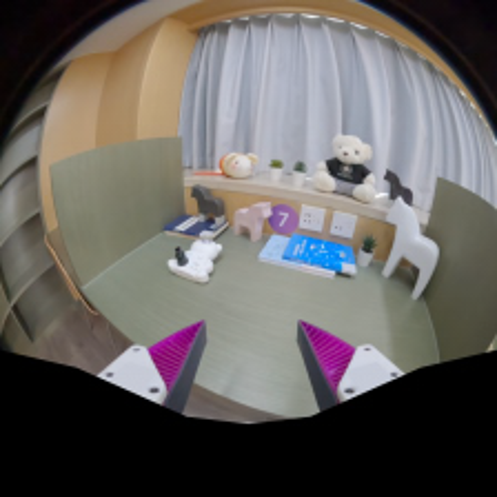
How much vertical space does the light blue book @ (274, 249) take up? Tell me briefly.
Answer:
The light blue book @ (274, 249) stands 0.017 metres high.
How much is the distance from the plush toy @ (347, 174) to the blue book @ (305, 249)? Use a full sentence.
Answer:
The Euclidean distance from the plush toy @ (347, 174) to the blue book @ (305, 249) measures 0.326 metres.
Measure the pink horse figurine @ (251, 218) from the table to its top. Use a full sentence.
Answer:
As it sits, the pink horse figurine @ (251, 218) is 0.146 metres tall.
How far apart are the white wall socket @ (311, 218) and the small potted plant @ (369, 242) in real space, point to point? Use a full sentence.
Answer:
A straight line from the white wall socket @ (311, 218) to the small potted plant @ (369, 242) would be 0.226 metres long.
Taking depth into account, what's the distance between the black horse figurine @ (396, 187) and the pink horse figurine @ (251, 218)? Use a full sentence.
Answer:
A straight line from the black horse figurine @ (396, 187) to the pink horse figurine @ (251, 218) would be 0.570 metres long.
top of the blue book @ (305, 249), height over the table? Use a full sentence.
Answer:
Measured up from the table, the highest point of the blue book @ (305, 249) is at 0.030 metres.
